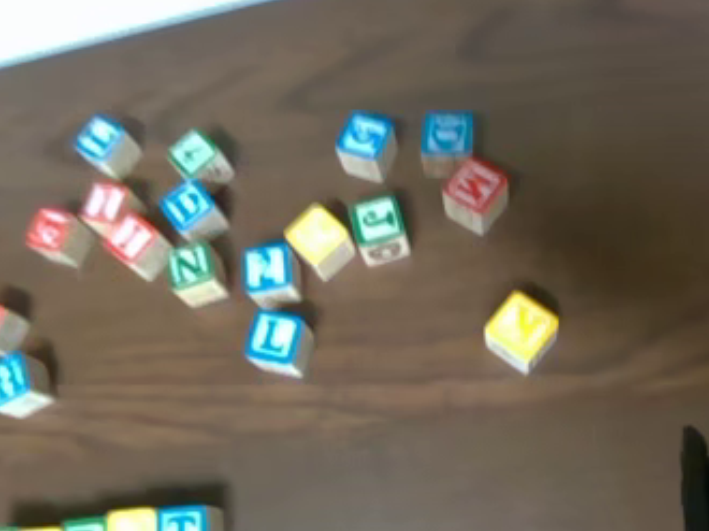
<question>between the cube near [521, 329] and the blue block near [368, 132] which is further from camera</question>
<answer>the blue block</answer>
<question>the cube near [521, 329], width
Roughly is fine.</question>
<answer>3 centimetres</answer>
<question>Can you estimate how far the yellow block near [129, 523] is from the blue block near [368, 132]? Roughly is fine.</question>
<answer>28 centimetres</answer>
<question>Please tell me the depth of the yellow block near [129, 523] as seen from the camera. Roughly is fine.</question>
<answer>40 centimetres</answer>
